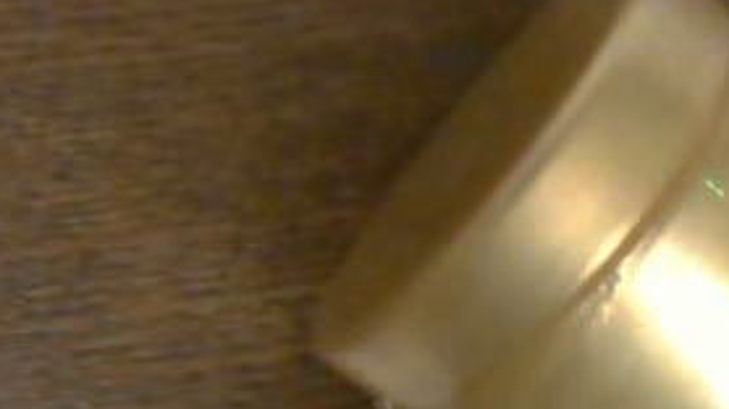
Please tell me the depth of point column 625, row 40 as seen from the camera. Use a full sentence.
In this image, the depth of point column 625, row 40 is roughly 0.073 m.
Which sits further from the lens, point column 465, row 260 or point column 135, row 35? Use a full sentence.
From the camera's viewpoint, the farther of point column 135, row 35 and point column 465, row 260 is point column 135, row 35.
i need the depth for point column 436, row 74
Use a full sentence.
Point column 436, row 74 lies at roughly 0.109 m from the camera.
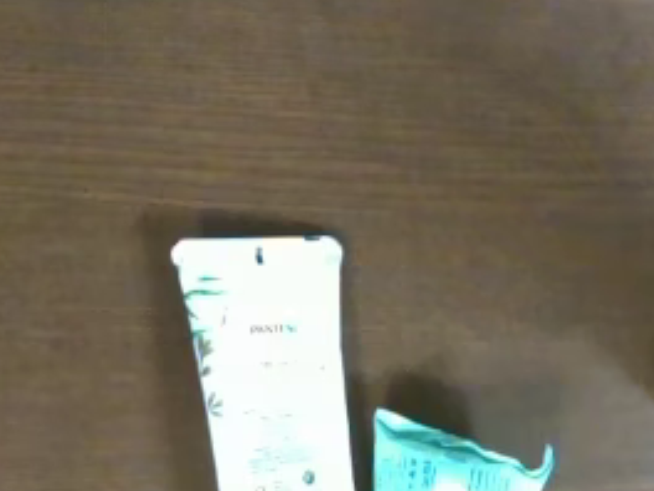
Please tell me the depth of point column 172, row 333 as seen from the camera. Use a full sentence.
In this image, the depth of point column 172, row 333 is roughly 0.348 m.
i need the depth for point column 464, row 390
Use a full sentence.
Point column 464, row 390 lies at roughly 0.376 m from the camera.
